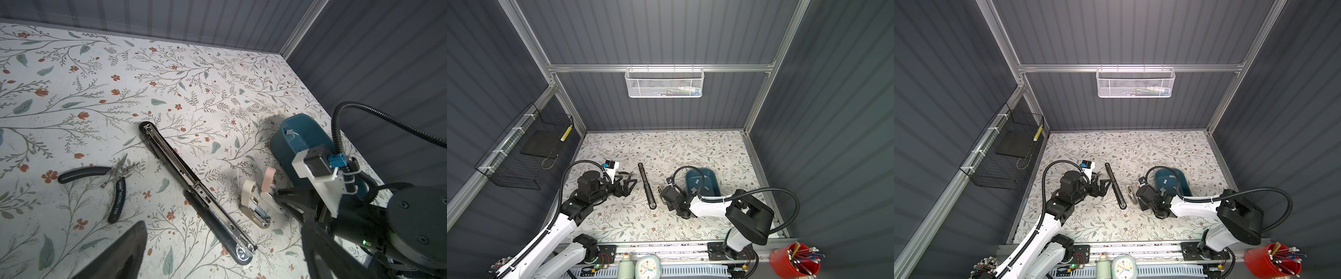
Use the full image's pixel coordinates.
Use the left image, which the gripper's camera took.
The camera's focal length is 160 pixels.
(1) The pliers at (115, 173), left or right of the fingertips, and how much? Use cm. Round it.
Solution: 17 left
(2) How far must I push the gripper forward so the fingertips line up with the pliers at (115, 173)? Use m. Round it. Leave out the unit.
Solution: 0.14
